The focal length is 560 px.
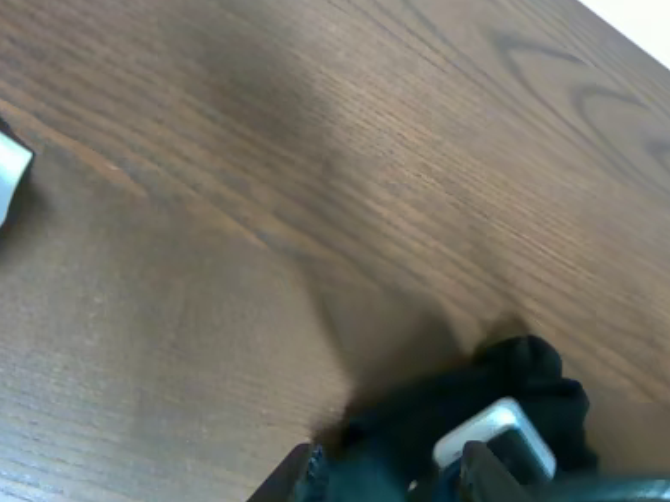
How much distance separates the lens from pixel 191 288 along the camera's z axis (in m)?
0.335

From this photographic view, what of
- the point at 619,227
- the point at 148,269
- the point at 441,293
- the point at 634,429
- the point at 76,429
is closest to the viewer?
the point at 76,429

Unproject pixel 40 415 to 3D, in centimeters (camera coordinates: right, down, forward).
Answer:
(-15.0, 8.5, 29.3)

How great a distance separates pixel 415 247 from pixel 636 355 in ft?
0.776

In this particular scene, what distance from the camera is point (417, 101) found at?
42.7 centimetres

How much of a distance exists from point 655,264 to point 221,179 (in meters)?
0.400

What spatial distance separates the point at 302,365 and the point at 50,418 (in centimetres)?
13.9

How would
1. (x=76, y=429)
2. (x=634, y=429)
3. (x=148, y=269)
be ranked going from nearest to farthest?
(x=76, y=429), (x=148, y=269), (x=634, y=429)

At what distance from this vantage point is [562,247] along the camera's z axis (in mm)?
455

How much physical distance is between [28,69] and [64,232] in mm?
94

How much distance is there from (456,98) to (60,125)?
281mm

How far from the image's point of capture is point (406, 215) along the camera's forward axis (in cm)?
40.2

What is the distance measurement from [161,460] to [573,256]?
35.0 centimetres

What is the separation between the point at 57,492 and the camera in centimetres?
28.9

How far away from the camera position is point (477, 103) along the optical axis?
0.449 metres

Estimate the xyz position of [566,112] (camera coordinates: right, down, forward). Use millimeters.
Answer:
(208, -125, 489)

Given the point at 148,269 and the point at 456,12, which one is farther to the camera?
the point at 456,12

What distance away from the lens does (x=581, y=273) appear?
45.8 centimetres

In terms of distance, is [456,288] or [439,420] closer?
[439,420]

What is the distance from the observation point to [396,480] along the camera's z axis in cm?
31.5

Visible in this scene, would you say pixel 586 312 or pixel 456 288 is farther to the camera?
pixel 586 312

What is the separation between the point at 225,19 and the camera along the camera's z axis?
1.243 feet

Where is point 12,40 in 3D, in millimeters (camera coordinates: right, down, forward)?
(-178, -116, 327)
